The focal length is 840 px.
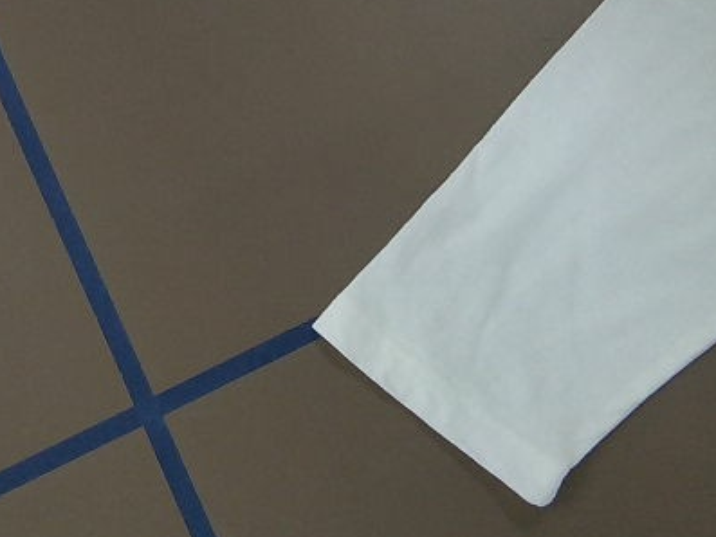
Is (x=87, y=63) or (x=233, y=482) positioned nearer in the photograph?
(x=233, y=482)

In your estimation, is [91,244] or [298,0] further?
[298,0]

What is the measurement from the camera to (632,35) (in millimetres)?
430

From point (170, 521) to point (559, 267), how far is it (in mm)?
215

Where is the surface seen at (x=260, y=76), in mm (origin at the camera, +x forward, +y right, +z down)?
(415, -49, -96)

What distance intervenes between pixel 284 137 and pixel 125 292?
10.8 centimetres

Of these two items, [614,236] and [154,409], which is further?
[614,236]

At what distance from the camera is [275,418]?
387mm

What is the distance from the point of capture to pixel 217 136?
40.8cm

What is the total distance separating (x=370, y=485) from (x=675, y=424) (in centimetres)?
14.2

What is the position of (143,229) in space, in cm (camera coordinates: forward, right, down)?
(39.8, -10.3, -1.9)

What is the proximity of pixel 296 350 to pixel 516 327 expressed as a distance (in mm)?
103

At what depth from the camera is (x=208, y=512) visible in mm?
379

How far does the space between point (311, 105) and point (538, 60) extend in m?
0.12

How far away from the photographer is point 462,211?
0.41m

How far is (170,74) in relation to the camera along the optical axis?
0.41m

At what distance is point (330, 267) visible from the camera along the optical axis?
0.40 m

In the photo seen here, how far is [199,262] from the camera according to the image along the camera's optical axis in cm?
39.7

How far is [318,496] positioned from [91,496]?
102 millimetres

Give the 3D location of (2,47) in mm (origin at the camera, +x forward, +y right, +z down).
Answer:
(409, -180, -112)

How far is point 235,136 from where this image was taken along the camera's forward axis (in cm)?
40.9
